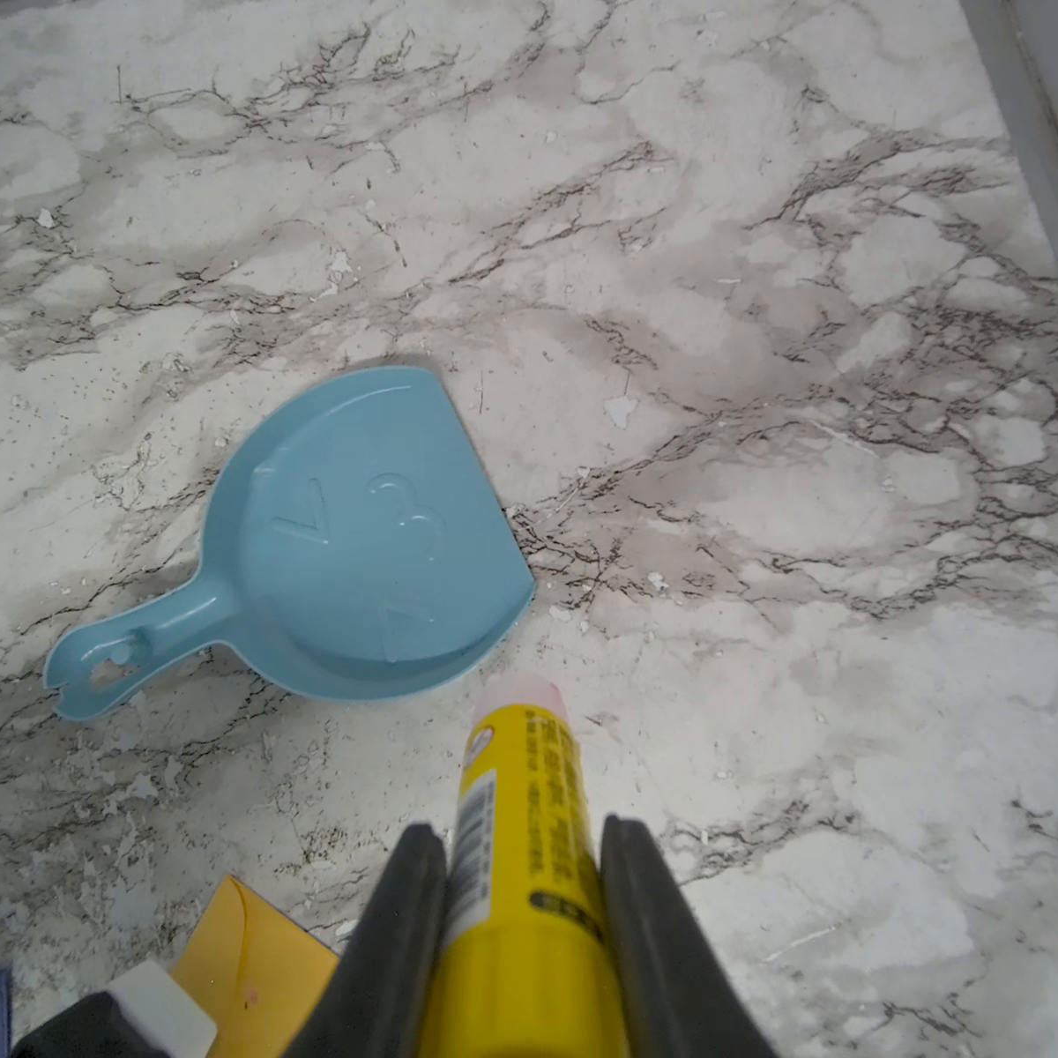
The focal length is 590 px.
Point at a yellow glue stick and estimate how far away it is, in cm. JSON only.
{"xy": [525, 997], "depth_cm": 5.8}
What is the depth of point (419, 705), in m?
0.27
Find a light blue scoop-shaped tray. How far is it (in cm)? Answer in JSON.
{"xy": [360, 582], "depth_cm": 28.2}
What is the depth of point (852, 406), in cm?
27.7
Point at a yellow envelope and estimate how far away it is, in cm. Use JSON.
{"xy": [254, 967], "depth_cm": 25.1}
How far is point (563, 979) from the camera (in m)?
0.06
